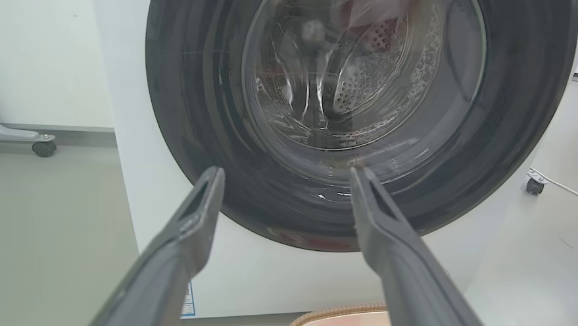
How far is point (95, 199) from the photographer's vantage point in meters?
0.80

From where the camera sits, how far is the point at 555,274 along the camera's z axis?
807mm

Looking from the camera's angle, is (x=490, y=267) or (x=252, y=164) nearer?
(x=252, y=164)

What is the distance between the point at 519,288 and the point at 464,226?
40.8 cm

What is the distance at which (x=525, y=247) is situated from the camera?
89.0 centimetres

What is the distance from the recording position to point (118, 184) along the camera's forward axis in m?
0.87

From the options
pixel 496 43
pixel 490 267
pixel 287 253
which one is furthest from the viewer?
pixel 490 267

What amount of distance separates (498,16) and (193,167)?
0.39 metres

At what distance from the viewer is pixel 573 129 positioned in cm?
182.3

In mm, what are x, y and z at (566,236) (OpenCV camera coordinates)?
(843, 224, 955)

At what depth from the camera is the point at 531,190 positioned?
1.13m

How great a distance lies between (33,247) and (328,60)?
704mm

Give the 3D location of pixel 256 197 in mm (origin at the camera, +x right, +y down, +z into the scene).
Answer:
(-43, 47, 434)

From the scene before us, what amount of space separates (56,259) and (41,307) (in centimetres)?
11.4

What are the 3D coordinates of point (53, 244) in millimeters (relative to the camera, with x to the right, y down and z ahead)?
(-503, 175, 665)

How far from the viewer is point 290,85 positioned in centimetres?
42.3

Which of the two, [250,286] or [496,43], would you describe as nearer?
[496,43]

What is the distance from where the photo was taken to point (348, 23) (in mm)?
387

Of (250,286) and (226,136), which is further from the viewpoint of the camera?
(250,286)

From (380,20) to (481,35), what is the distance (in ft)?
0.38

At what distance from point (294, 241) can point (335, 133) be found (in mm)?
165

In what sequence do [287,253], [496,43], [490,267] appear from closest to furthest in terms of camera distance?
[496,43]
[287,253]
[490,267]

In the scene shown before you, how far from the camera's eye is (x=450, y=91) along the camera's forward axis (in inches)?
16.74
